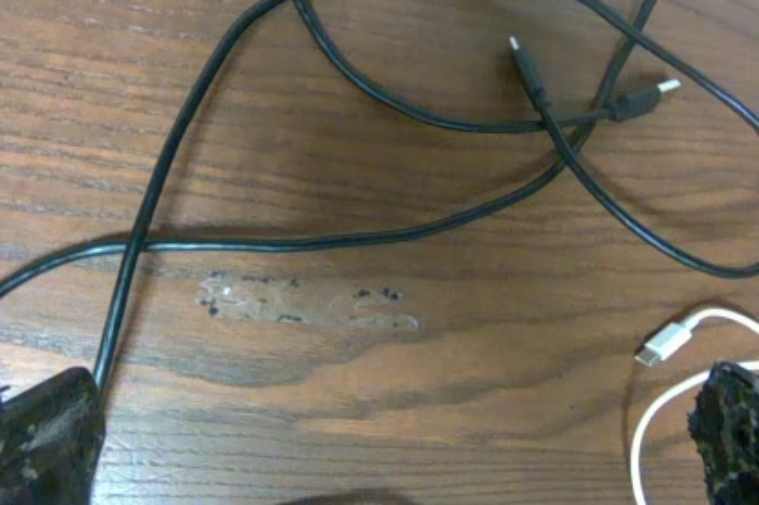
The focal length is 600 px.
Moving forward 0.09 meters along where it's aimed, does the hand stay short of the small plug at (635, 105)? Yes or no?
Yes
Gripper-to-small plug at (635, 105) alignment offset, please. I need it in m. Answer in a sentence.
The move is 0.106 meters right and 0.007 meters up.
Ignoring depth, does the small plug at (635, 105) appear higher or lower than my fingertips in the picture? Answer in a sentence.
In the picture, the small plug at (635, 105) appears higher than the fingertips.
